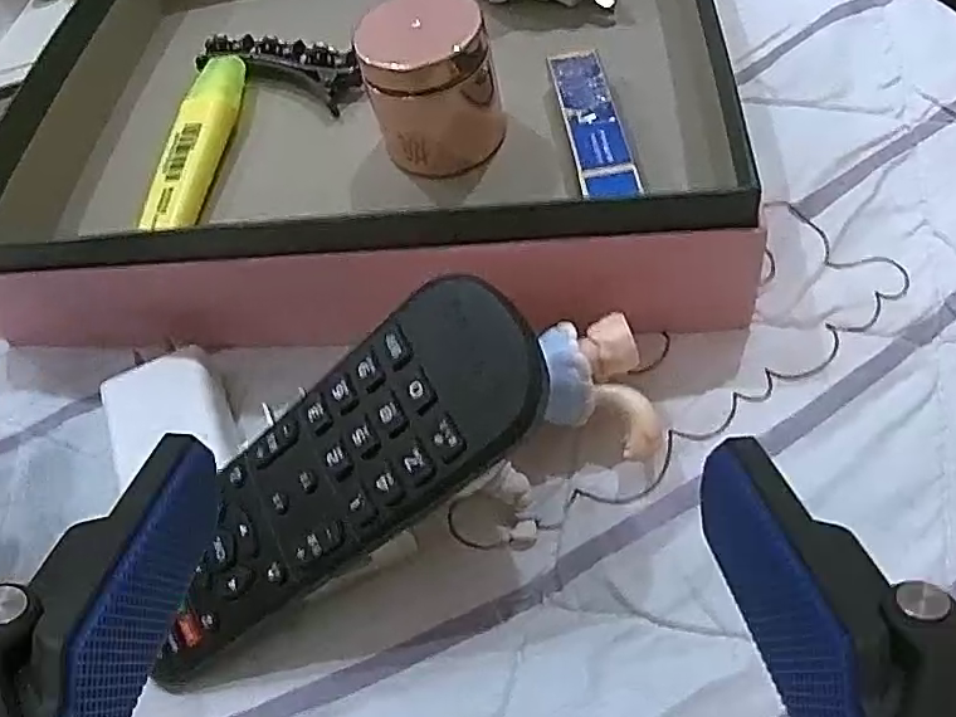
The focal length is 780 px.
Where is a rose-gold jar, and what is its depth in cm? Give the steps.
Pixel: (429, 98)
Opposite edges: (368, 100), (493, 69)
Apparent size = sqrt((493 - 368)^2 + (100 - 69)^2) = 129 px
Actual size: about 4.4 cm
Depth = focal length * actual size / apparent size = 780 * 4.4 / 129 = 26.6 cm
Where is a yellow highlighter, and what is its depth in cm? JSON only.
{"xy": [194, 142], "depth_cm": 30.4}
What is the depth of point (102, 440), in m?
0.245
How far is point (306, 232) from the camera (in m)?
0.210
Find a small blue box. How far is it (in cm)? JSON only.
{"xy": [596, 142], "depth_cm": 25.9}
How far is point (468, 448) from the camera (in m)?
0.160
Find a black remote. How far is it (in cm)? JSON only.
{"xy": [370, 457], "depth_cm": 17.2}
